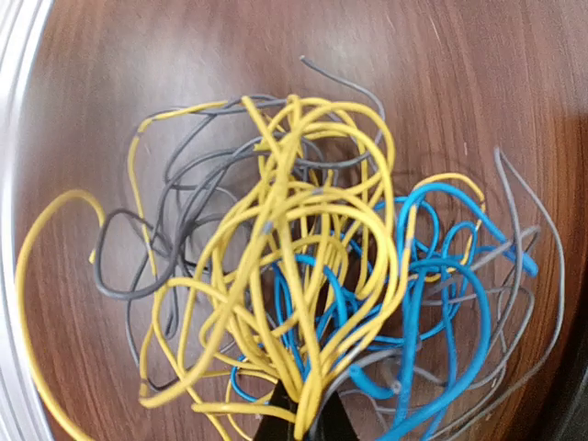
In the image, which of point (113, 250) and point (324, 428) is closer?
point (324, 428)

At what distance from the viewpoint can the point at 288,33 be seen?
0.400ft

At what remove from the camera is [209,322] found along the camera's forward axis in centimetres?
12.4

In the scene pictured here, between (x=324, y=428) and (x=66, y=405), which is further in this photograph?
(x=66, y=405)

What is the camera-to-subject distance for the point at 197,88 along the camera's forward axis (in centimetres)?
12.4

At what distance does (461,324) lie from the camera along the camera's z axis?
0.120 metres

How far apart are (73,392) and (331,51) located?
0.229m

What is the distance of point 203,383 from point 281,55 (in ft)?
0.496

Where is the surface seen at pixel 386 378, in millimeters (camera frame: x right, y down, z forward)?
(38, 69, 119)

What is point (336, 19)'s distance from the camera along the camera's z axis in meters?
0.121

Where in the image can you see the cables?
[303, 266]

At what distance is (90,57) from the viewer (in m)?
0.127

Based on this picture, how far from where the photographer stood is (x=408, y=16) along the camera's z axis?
0.392 ft

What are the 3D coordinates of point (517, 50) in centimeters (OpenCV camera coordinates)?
(11.3, -8.7, 11.7)

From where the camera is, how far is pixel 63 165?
0.420 ft

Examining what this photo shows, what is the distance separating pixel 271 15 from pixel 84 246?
142mm

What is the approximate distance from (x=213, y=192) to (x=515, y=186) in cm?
13.4
